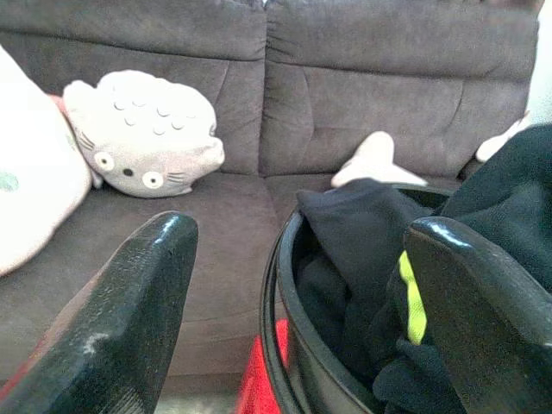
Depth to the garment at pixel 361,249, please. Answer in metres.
0.270m
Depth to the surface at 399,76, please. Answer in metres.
0.993m
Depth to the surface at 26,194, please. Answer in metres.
0.511m
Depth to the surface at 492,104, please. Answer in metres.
1.033m
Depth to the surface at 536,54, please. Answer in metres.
1.060m
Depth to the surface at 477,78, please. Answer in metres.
1.037m
